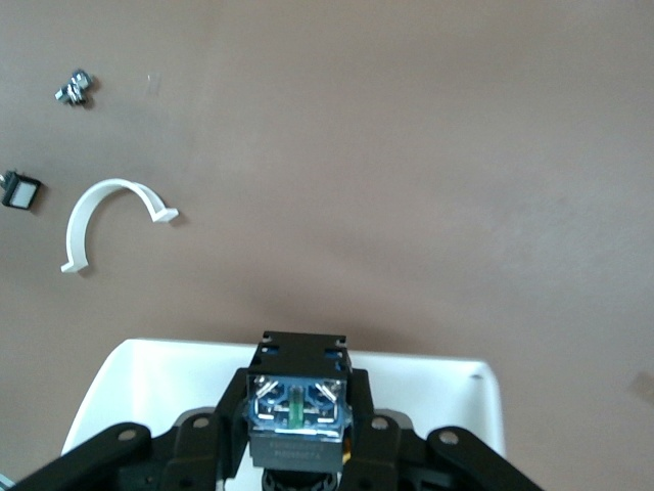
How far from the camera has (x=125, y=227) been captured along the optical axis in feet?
1.829

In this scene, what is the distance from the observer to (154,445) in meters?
0.113

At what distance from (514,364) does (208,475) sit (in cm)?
39.9

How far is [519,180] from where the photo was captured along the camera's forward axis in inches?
16.46

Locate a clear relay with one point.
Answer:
(296, 409)

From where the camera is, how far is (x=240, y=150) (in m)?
0.511

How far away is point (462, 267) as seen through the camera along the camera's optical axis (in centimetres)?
43.1

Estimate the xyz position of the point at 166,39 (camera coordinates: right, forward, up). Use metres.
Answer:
(-0.231, 0.553, 0.293)

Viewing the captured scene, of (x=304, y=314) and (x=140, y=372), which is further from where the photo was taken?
(x=304, y=314)

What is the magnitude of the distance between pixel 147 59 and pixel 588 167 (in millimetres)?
578

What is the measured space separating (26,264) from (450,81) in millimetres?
665

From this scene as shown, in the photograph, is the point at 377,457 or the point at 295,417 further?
the point at 295,417

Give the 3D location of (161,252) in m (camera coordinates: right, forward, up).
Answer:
(-0.229, 0.538, -0.007)

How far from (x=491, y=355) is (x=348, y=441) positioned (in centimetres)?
32.8

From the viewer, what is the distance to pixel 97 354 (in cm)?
56.2

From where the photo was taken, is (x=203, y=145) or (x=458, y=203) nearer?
(x=458, y=203)

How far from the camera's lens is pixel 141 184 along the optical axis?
1.801ft

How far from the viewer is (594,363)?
1.287 ft
